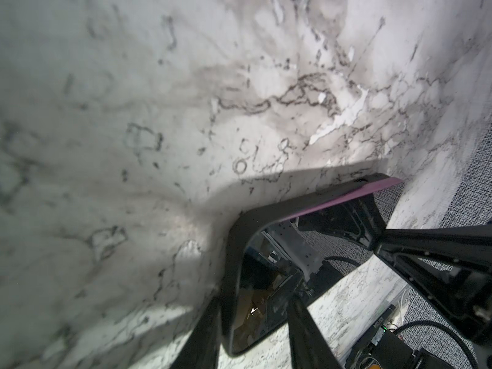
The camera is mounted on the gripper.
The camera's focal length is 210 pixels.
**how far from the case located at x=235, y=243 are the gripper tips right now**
The gap is 3.4cm.

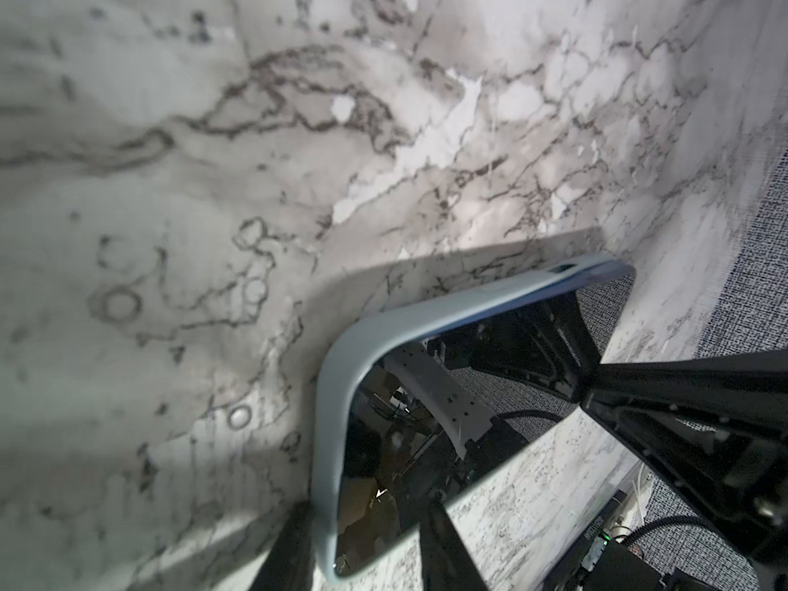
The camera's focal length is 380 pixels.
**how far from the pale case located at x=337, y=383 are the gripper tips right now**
The gap is 3.9cm.

